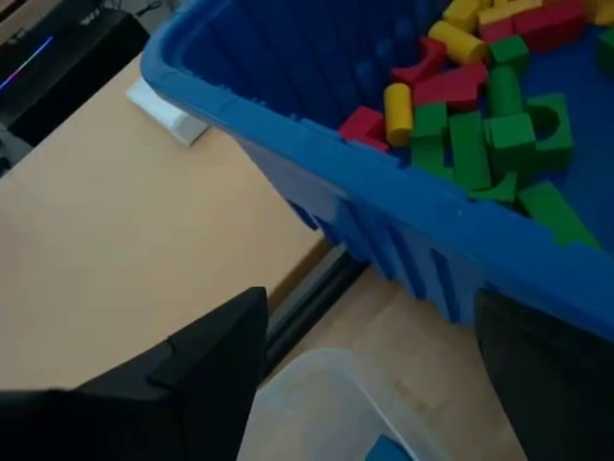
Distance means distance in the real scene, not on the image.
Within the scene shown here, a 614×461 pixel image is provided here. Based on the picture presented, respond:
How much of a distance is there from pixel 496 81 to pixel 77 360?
0.562 m

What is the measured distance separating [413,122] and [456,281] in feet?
0.735

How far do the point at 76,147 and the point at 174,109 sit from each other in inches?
11.18

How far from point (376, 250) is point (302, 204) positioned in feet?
0.237

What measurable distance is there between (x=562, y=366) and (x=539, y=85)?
407 mm

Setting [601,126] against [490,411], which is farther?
[601,126]

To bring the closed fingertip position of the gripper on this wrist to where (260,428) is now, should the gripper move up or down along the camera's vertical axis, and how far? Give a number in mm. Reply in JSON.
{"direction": "down", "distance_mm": 87}

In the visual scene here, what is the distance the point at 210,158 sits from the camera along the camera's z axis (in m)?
0.607

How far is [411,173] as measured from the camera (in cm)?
16.4

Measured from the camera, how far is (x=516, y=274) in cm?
13.0

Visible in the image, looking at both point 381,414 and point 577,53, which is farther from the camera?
point 577,53

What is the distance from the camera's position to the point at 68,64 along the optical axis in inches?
60.71

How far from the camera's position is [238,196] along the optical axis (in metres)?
0.538

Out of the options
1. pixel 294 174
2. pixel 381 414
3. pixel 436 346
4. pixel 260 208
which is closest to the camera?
pixel 381 414

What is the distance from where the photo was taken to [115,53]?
1575 mm

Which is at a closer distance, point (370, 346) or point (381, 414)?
point (381, 414)

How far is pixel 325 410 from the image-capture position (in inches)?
10.31

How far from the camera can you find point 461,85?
1.311 feet

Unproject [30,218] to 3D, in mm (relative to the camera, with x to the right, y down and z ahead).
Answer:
(-478, -21, 750)

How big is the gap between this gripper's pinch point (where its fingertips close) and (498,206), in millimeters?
67

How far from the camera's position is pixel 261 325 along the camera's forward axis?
0.099 meters

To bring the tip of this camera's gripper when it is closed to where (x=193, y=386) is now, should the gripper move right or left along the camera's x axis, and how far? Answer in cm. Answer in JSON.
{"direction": "left", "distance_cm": 3.5}

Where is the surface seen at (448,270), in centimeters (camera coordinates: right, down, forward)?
(7.6, 2.2, 21.8)

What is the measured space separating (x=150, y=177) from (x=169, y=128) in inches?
3.28

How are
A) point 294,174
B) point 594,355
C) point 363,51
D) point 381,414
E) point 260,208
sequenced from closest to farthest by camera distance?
point 594,355 < point 381,414 < point 294,174 < point 363,51 < point 260,208

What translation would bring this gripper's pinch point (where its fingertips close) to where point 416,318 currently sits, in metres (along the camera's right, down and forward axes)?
(0.075, 0.055, 0.239)

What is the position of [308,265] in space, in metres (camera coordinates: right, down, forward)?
(0.003, 0.037, 0.442)
